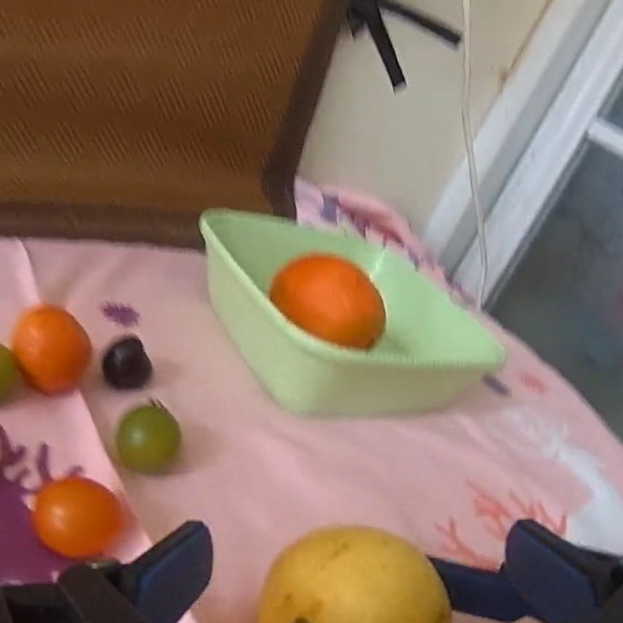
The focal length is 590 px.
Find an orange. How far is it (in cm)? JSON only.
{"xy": [325, 295], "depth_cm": 32.1}
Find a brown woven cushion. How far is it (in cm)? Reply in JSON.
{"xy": [117, 34], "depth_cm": 36.2}
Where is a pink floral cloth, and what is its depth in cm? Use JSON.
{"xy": [282, 483], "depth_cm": 26.6}
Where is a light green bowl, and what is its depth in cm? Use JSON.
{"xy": [282, 360], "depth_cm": 29.4}
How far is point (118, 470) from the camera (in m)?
0.225
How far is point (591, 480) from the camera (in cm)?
41.3
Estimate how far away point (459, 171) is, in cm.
71.0
